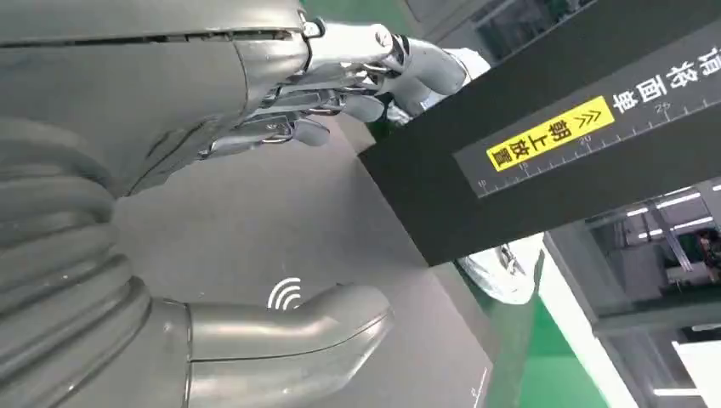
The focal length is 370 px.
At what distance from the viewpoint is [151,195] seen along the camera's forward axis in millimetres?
200

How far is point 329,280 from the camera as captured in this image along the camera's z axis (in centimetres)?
27.9

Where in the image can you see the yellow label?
(552,135)
